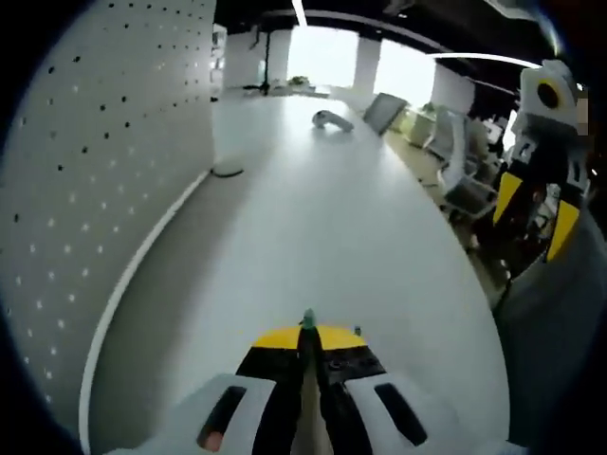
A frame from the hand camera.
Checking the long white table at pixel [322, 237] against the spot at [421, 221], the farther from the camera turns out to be the spot at [421, 221].
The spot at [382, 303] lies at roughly 153 mm from the camera.
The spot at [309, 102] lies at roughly 1064 mm from the camera.
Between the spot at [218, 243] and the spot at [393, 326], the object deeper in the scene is the spot at [218, 243].
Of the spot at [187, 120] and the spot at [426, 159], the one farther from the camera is the spot at [426, 159].
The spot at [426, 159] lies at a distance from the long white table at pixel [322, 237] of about 3695 mm.
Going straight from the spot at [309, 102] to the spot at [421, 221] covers 1140 mm.
